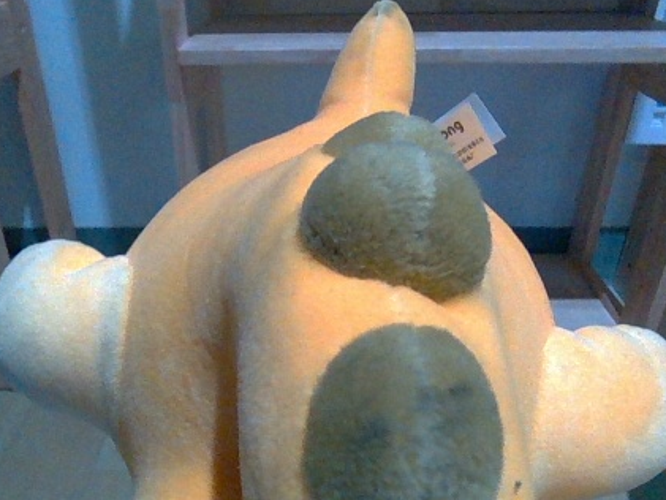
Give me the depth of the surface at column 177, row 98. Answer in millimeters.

768 millimeters

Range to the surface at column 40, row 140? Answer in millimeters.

1028 millimeters

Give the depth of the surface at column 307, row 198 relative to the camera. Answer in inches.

2.9 inches

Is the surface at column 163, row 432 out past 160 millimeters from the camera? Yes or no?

no

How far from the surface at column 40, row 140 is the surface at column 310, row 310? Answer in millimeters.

1091 millimeters

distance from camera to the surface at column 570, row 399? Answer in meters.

0.139 meters

